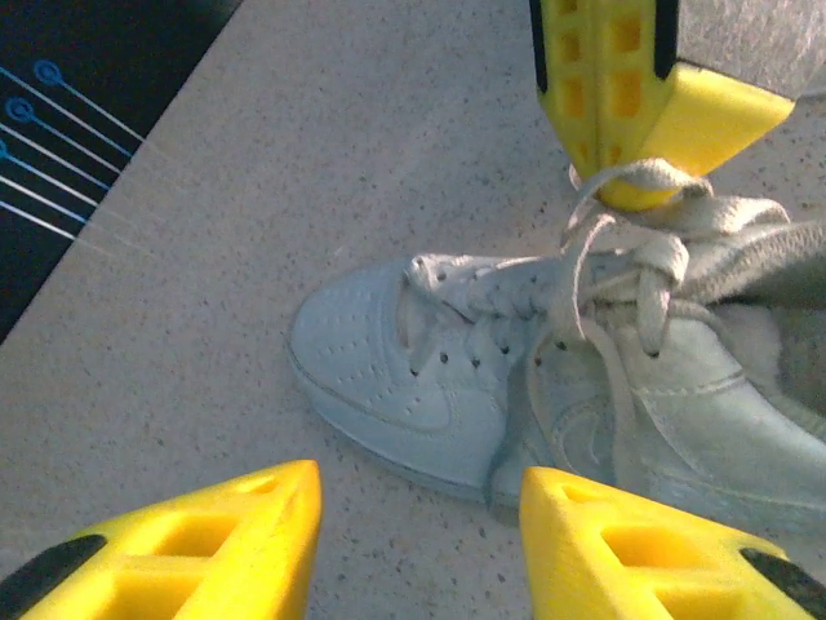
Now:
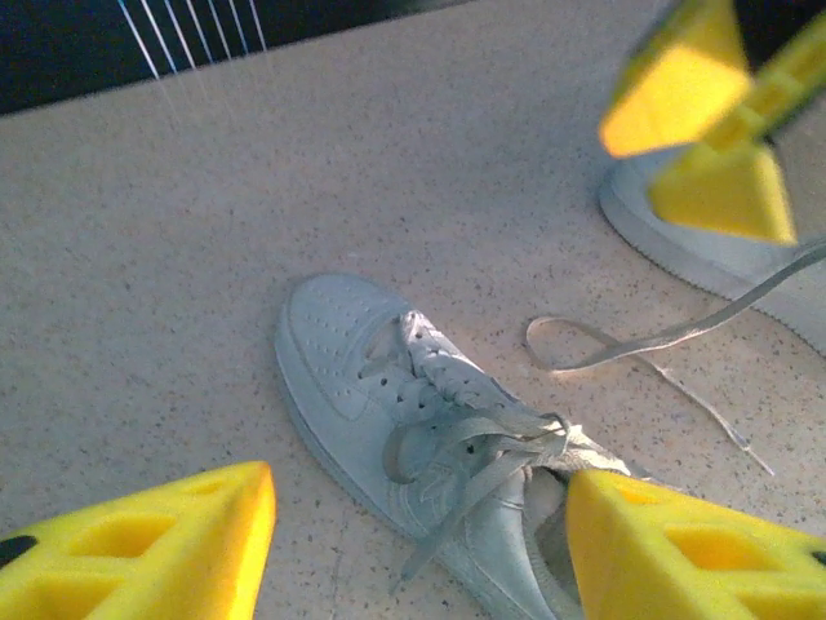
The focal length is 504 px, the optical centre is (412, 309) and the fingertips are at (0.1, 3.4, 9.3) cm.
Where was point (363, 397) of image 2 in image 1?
[436, 393]
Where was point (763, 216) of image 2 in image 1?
out of view
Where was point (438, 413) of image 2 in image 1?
[528, 342]
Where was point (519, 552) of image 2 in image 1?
[795, 440]
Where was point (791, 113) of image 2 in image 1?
out of view
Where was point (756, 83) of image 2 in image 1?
out of view
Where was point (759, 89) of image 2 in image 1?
out of view
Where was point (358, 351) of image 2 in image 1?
[392, 349]
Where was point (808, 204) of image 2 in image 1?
out of view
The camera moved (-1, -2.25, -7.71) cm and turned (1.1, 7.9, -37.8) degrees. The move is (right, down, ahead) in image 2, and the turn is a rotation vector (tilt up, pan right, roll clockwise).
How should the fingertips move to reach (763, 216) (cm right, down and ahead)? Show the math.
Match in image 1: out of view, so can't triangulate
Depth by eye: about 14.0 cm
Right of the camera: about 9.9 cm
Down from the camera: about -2.6 cm
Offset = (right, down, depth) - fingertips = (9.9, -2.6, 14.0) - (0.1, 3.4, 9.3) = (9.8, -6.0, 4.7) cm
Would the fingertips close on that exact spot? no
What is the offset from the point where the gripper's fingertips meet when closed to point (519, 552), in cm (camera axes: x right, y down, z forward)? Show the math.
Match in image 1: (795, 440)
Lens distortion: small
Without the rotation = (795, 440) rotated by (-1.1, -7.9, 37.8) degrees = (554, 613)
Shift in y = 613 - 552 = 61 px
Pixels from centre = 613 - 309 = 304 px
Depth = (focal length * move down - pixels from centre * move ahead) / shift = (504 * (-2.25) - 304 * (-7.71)) / 61 = (-1134 - (-2343.84)) / 61 = 1209.84 / 61 = 19.8 cm
Right of the camera = (x - centre x) * depth / focal length = (519 - 412) * 19.8 / 504 = 4.2 cm
Down from the camera = (y - centre y) * depth / focal length = (552 - 309) * 19.8 / 504 = 9.5 cm
Offset = (right, down, depth) - fingertips = (4.2, 9.5, 19.8) - (0.1, 3.4, 9.3) = (4.1, 6.1, 10.5) cm
Would the fingertips close on that exact spot? no
